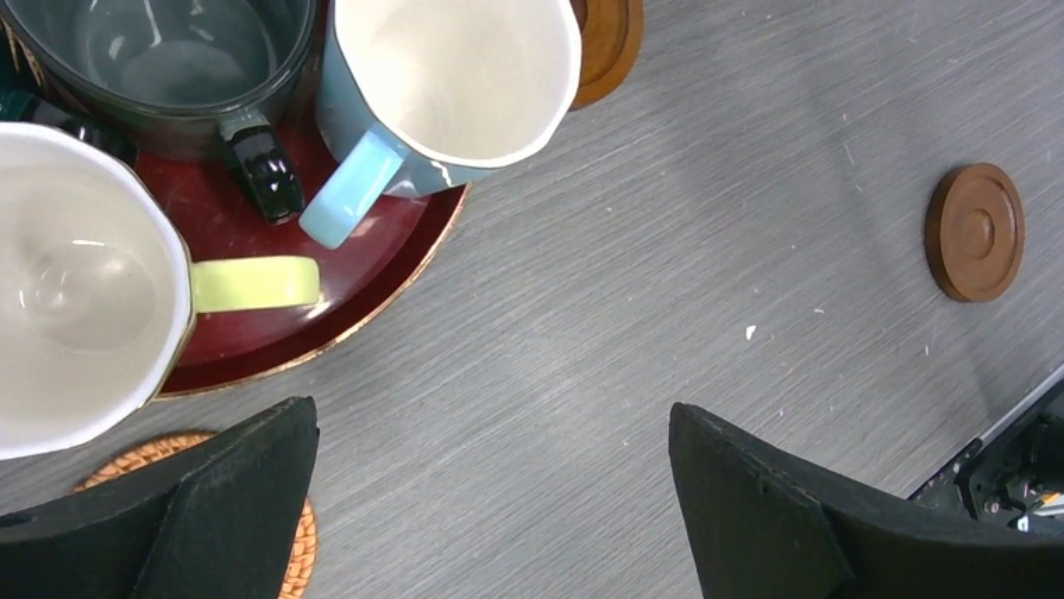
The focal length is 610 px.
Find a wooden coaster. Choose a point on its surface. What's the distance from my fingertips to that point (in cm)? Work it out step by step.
Where the fingertips would meet: pixel (491, 411), depth ≈ 14.9 cm
Wooden coaster: pixel (976, 233), depth ≈ 47.3 cm
Forward = object depth - fingertip depth = 47.3 - 14.9 = 32.4 cm
Right of the fingertips ≈ 38.0 cm
Down from the fingertips ≈ -10.1 cm
Distance = √(forward² + right² + down²) = √(32.4² + 38.0² + (-10.1)²) = 50.9 cm
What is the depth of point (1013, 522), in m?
0.510
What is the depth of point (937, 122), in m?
0.459
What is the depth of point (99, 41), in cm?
23.8
